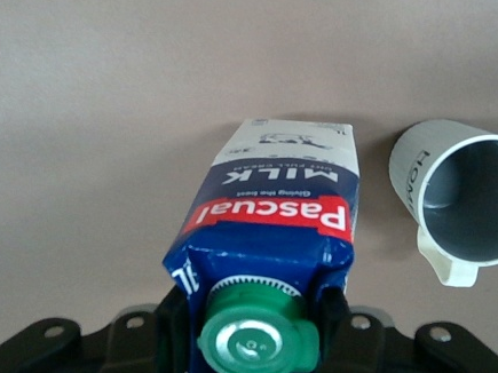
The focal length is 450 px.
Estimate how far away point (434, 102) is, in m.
0.35
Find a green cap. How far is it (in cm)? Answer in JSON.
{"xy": [255, 341], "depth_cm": 12.6}
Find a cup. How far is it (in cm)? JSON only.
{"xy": [474, 187], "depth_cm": 34.9}
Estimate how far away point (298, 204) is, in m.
0.15
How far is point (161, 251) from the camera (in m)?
0.37
